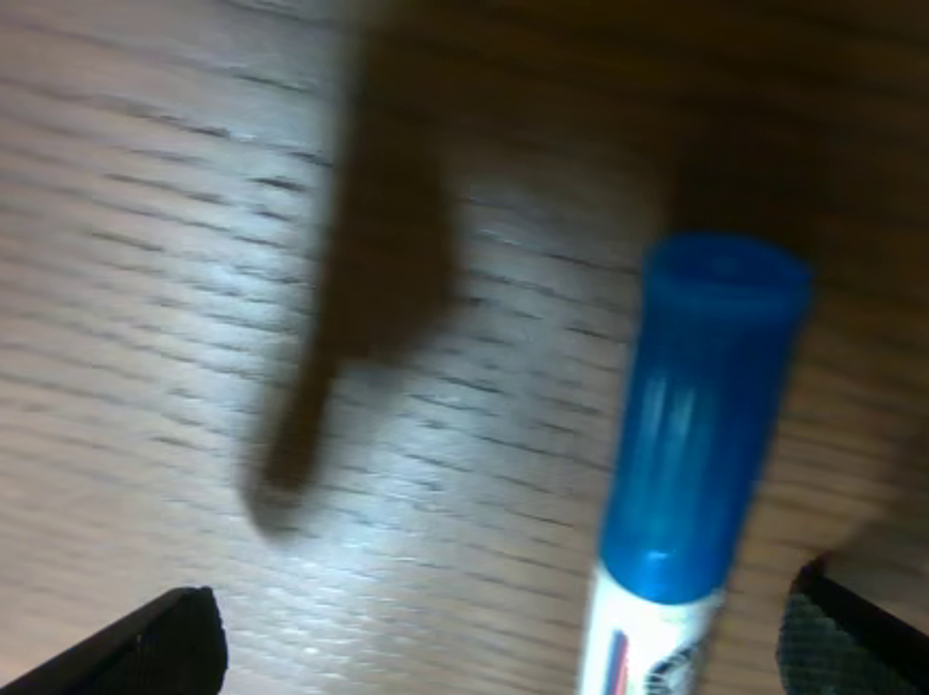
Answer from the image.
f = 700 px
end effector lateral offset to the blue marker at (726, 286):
right 2 centimetres
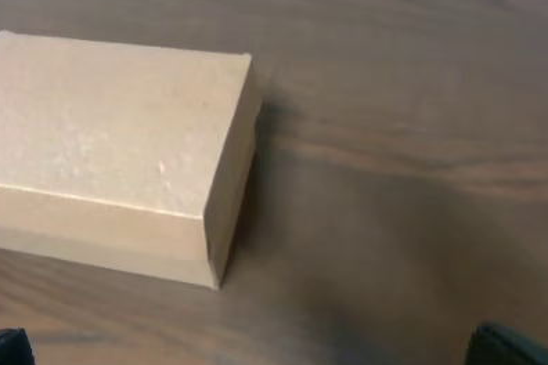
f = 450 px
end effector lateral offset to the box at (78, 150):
left 10 centimetres
